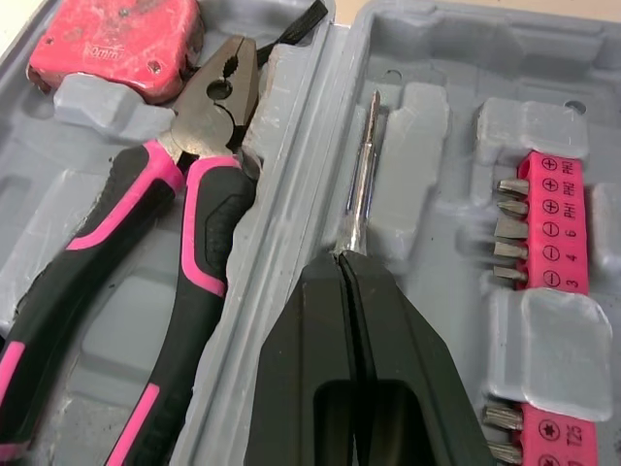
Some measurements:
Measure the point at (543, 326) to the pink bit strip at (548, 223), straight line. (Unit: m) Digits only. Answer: 0.032
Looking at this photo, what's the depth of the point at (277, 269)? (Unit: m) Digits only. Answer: 0.108
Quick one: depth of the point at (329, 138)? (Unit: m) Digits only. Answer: 0.125
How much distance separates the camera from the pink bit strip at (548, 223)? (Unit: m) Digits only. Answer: 0.112
